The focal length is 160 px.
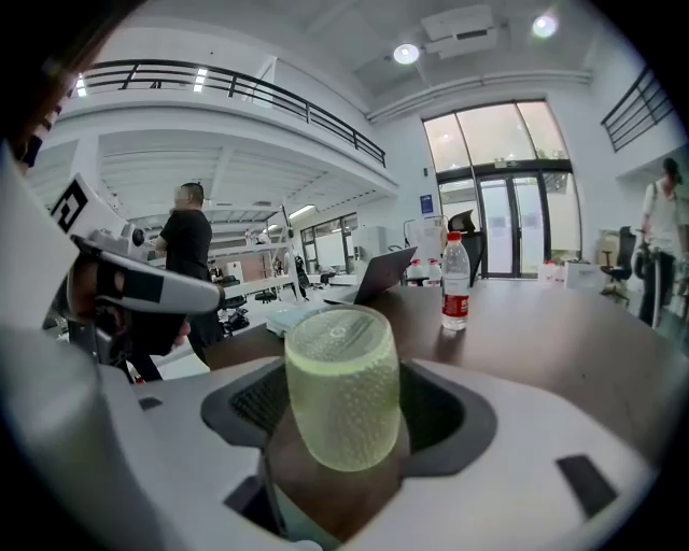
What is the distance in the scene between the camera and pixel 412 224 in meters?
3.410

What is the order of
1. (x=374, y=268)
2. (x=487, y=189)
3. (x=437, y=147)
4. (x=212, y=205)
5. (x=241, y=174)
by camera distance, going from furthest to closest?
(x=437, y=147) → (x=487, y=189) → (x=241, y=174) → (x=212, y=205) → (x=374, y=268)

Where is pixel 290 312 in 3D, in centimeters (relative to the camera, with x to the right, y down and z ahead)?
(-18.6, 11.4, 51.0)

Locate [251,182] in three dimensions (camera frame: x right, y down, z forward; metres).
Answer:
(-1.801, -1.817, 2.544)

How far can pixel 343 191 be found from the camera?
3.934 m

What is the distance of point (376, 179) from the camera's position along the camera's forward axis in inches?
119.53

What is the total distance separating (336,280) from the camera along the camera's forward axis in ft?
18.621

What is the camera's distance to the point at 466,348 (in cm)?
26.4

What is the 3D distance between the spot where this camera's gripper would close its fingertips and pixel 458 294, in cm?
32.5

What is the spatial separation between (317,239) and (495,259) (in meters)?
5.653

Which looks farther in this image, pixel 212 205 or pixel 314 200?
pixel 314 200

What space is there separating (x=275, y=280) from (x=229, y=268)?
15.038 ft

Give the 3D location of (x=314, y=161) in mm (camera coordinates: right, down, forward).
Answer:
(-454, -1673, 2011)

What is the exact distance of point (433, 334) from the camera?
338 millimetres

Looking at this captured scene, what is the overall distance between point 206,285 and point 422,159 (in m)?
4.710

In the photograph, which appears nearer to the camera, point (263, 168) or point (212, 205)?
point (212, 205)

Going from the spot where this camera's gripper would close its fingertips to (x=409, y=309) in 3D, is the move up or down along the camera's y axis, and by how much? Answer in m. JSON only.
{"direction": "down", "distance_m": 0.048}

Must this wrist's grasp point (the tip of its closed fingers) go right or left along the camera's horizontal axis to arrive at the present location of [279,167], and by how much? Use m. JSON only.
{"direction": "left", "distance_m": 1.136}

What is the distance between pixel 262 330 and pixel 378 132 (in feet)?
18.137

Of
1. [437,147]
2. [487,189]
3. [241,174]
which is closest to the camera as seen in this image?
[241,174]

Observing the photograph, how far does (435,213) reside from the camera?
336.0 cm

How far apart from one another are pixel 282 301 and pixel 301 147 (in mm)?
2175

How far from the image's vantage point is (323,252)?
6.003 meters

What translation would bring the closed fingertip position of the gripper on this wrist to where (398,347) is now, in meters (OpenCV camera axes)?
(0.117, 0.092, 0.211)

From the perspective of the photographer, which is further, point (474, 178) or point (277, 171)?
point (474, 178)

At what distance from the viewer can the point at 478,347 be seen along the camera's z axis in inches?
10.03

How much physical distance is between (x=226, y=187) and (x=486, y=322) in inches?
149.36
